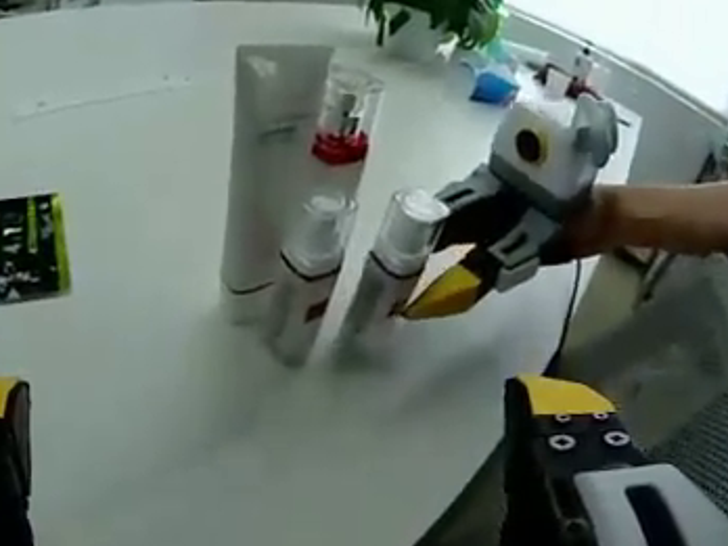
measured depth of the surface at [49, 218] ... 30 centimeters
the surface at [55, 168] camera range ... 35 centimeters
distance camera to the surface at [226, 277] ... 27 centimeters
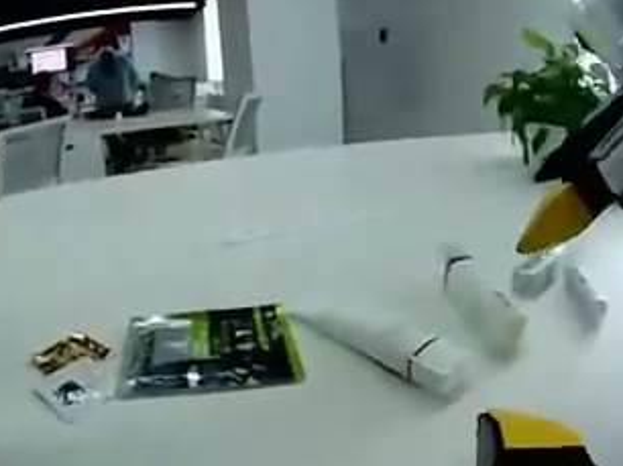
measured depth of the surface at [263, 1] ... 279 centimeters
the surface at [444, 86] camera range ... 317 centimeters
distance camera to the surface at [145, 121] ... 258 centimeters
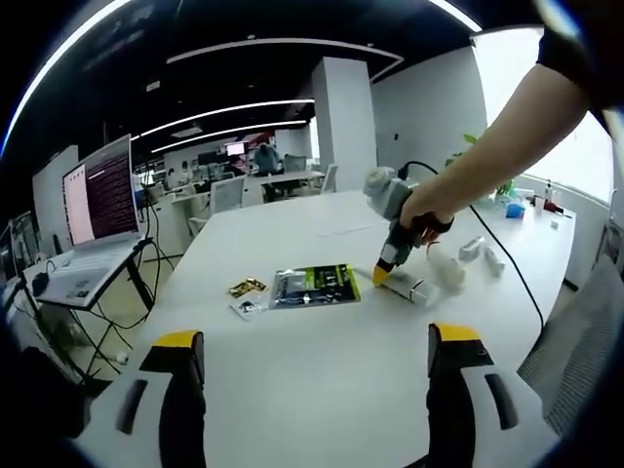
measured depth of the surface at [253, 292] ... 38 centimeters
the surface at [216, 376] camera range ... 20 centimeters
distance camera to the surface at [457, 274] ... 31 centimeters
